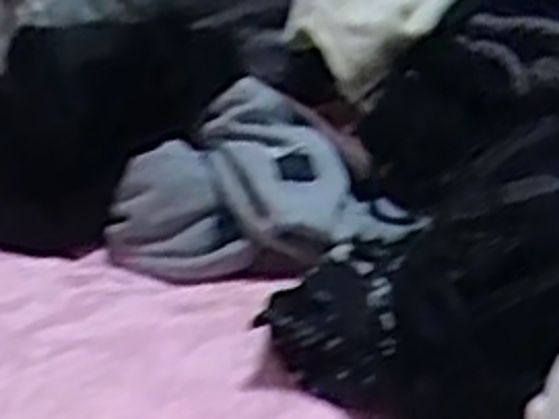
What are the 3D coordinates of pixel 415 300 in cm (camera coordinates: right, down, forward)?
(10.2, 6.8, 88.4)

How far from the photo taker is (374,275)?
0.99 meters

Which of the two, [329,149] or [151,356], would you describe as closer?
[151,356]

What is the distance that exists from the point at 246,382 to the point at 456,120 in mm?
362

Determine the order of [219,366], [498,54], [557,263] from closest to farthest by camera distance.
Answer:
[557,263] → [219,366] → [498,54]

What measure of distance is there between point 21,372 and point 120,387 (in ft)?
0.27

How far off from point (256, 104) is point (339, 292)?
247 mm

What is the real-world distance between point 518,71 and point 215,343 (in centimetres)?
41.8

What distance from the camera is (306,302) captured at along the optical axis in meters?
0.95

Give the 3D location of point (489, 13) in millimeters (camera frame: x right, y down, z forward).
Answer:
(219, -205, 1215)

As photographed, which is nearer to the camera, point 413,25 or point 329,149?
point 329,149

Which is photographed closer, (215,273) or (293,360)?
(293,360)

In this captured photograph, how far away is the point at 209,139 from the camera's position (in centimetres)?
111.5

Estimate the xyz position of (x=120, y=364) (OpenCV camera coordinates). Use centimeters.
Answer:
(-12.5, 12.3, 94.9)

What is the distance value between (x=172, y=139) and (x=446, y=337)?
0.39 metres

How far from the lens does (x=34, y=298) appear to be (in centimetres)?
103.9

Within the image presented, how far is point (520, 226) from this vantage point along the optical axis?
0.85 meters

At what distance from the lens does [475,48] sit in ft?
3.83

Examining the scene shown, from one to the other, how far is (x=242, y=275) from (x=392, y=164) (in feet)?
0.61

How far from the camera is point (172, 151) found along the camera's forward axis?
1.12 metres

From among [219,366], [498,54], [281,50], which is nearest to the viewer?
[219,366]

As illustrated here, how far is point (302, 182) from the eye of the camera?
107.6 cm

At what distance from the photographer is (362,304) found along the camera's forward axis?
3.129ft
